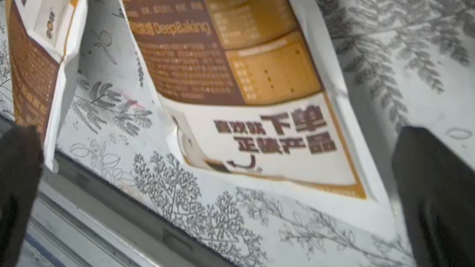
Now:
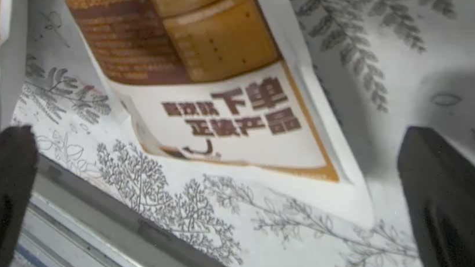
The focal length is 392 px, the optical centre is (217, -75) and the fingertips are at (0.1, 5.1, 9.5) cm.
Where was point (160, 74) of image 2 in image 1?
[215, 96]
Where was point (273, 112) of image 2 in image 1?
[313, 135]
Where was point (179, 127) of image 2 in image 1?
[227, 143]
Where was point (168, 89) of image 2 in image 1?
[221, 109]
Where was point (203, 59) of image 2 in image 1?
[257, 86]
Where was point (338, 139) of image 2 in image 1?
[367, 161]
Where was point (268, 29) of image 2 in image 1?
[314, 65]
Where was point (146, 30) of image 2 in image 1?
[208, 58]
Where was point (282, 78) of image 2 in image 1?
[323, 107]
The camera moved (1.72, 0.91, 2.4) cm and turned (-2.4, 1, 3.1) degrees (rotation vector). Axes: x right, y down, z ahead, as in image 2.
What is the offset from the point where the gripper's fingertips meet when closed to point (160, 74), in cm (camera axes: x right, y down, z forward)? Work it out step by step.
Same point in image 1: (215, 96)
Lens distortion: small
Corrected for the turn = (215, 96) rotated by (2.4, -1, -3.1) degrees = (217, 77)
Disparity in x = 217 - 160 = 57 px
Pixels from centre = 217 - 217 = 0 px
Depth = (focal length × move right - pixels from centre × move ahead) / disparity = (392 × 1.72 - 0 × 2.4) / 57 = (674.24 - 0) / 57 = 674.24 / 57 = 11.8 cm
Right of the camera ≈ -1.7 cm
Down from the camera ≈ 4.2 cm
From the fingertips = (right, down, depth) - fingertips = (-1.7, 4.2, 11.8) - (0.1, 5.1, 9.5) = (-1.8, -0.9, 2.3) cm
If I closed now, would that point be between the fingertips? no
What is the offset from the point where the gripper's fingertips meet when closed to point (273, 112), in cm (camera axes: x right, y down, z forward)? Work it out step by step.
Same point in image 1: (313, 135)
Lens distortion: small
Corrected for the turn = (313, 135) rotated by (2.4, -1, -3.1) degrees = (314, 108)
Disparity in x = 314 - 273 = 41 px
Pixels from centre = 314 - 217 = 97 px
Depth = (focal length × move right - pixels from centre × move ahead) / disparity = (392 × 1.72 - 97 × 2.4) / 41 = (674.24 - 232.8) / 41 = 441.44 / 41 = 10.8 cm
Right of the camera ≈ 1.6 cm
Down from the camera ≈ 4.8 cm
From the fingertips = (right, down, depth) - fingertips = (1.6, 4.8, 10.8) - (0.1, 5.1, 9.5) = (1.5, -0.3, 1.3) cm
If I closed now, would that point be between the fingertips? maybe
